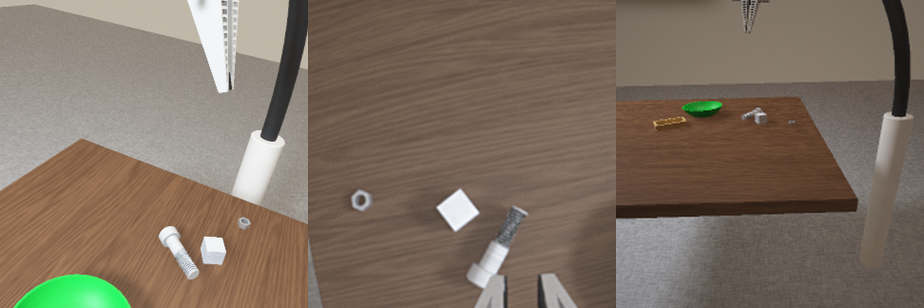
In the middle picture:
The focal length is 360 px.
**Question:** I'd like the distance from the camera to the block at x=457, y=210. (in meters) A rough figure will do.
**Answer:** 0.35

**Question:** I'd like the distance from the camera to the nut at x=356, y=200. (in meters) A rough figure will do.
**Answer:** 0.38

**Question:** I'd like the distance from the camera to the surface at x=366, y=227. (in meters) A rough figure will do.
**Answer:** 0.38

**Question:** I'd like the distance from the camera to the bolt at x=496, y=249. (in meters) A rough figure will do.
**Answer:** 0.34

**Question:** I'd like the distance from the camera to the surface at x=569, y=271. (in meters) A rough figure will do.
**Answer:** 0.36

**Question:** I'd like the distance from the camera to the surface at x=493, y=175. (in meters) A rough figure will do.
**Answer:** 0.38

